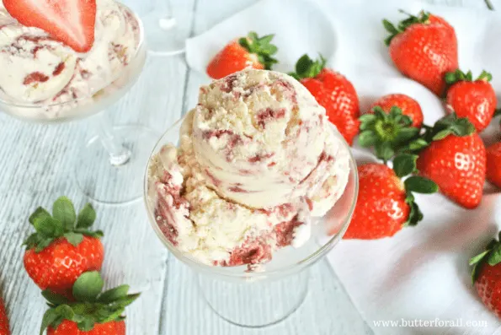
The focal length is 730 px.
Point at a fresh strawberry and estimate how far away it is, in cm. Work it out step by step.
Position in the image: (62, 246)
Opposite edges: (49, 289), (72, 204)
Size in pixels = √((72 − 49)² + (289 − 204)²) = 88 px
Physical size ≈ 4.6 cm
Depth = focal length × physical size ÷ size in pixels = 730 × 4.6 ÷ 88 = 38.2 cm
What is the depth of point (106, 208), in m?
0.45
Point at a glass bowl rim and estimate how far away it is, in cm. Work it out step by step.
Position in the image: (253, 274)
Opposite edges: (153, 227), (349, 224)
Size in pixels = √((349 − 153)² + (227 − 224)²) = 196 px
Physical size ≈ 9.0 cm
Depth = focal length × physical size ÷ size in pixels = 730 × 9.0 ÷ 196 = 33.5 cm
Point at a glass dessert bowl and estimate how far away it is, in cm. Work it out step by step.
Position in the image: (227, 191)
Opposite edges: (245, 326), (258, 70)
Size in pixels = √((258 − 245)² + (326 − 70)²) = 256 px
Physical size ≈ 11.7 cm
Depth = focal length × physical size ÷ size in pixels = 730 × 11.7 ÷ 256 = 33.4 cm
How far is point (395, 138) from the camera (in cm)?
43.5
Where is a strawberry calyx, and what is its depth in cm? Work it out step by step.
Position in the image: (87, 304)
Opposite edges: (45, 313), (139, 294)
Size in pixels = √((139 − 45)² + (313 − 294)²) = 96 px
Physical size ≈ 4.9 cm
Depth = focal length × physical size ÷ size in pixels = 730 × 4.9 ÷ 96 = 37.3 cm
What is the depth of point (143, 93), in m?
0.50
